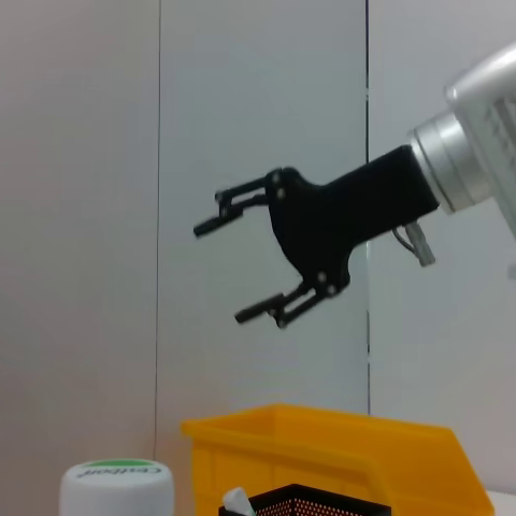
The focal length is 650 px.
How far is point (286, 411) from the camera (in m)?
0.65
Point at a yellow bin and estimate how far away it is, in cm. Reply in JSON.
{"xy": [413, 468], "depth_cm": 56.2}
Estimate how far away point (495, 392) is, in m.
0.81
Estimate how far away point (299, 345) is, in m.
0.78
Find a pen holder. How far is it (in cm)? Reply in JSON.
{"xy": [290, 500], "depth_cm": 42.1}
